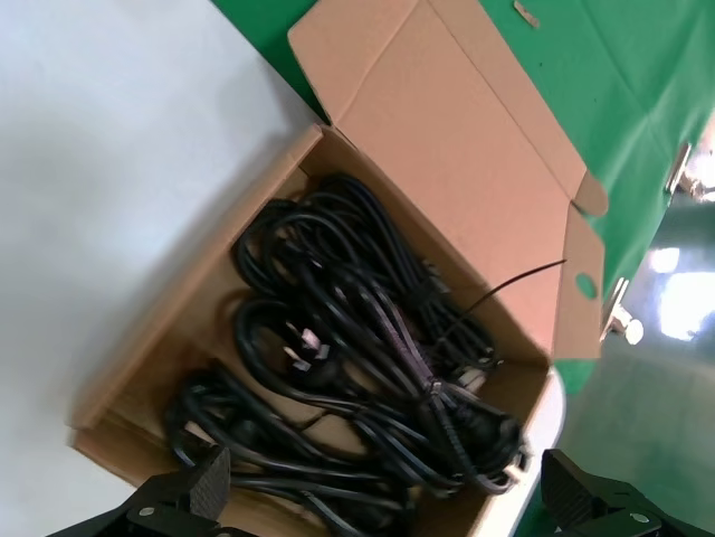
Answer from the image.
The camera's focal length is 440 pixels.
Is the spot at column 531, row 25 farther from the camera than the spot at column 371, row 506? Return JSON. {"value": true}
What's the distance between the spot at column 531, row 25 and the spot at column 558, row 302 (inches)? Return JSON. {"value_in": 10.0}
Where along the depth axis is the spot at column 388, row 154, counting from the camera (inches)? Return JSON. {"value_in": 10.2}
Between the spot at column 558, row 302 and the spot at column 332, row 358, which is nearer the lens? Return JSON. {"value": "spot at column 332, row 358"}
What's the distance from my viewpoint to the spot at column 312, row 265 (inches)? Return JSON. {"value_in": 9.3}
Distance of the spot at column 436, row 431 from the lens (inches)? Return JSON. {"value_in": 10.5}
